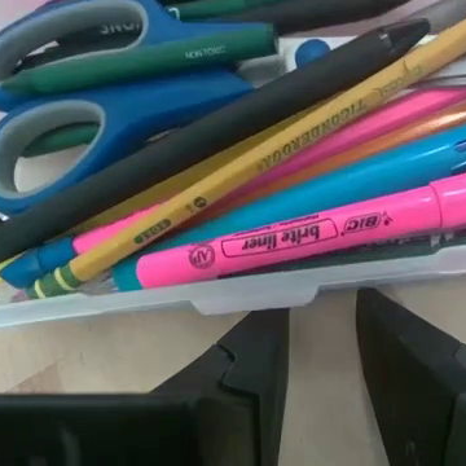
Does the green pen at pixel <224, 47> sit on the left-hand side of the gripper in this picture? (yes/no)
yes
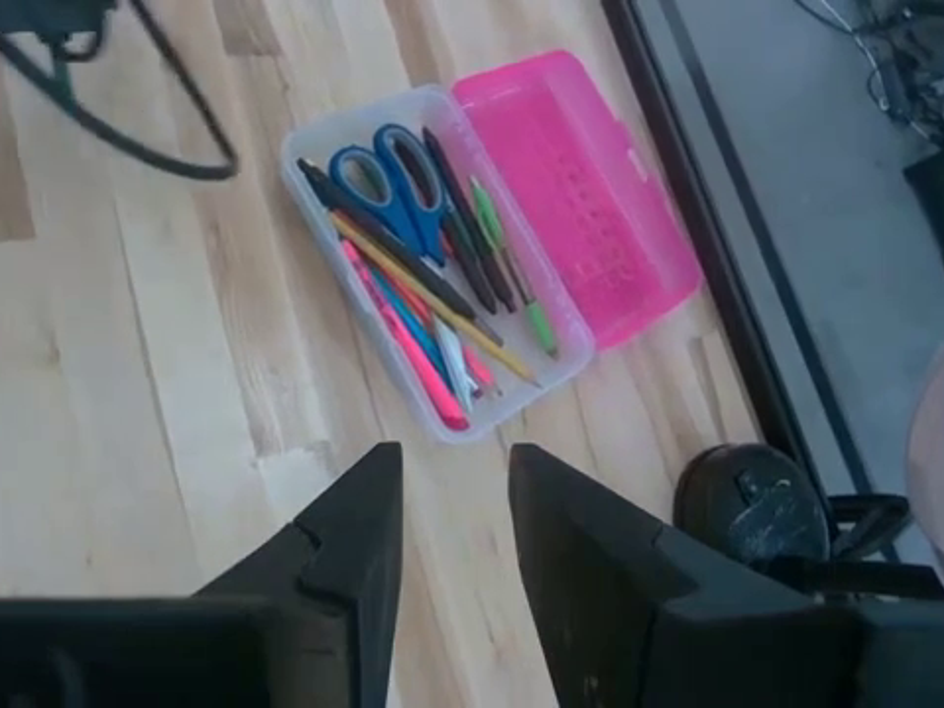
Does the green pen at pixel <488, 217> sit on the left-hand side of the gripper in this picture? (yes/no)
no
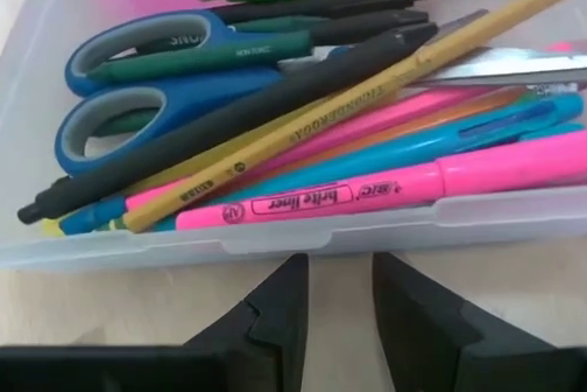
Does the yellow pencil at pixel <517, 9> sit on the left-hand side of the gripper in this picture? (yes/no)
no
